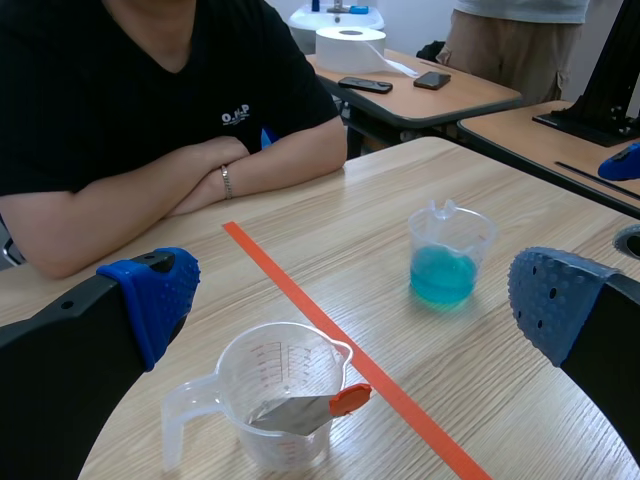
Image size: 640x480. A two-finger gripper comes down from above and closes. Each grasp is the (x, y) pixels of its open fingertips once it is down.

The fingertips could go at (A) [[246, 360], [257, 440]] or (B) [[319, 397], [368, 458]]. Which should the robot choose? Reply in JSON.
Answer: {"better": "B", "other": "misses"}

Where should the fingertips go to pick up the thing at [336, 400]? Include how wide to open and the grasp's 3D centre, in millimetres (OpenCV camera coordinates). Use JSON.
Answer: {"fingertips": [[330, 385], [363, 466]], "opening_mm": 47, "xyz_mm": [12, 93, 207]}

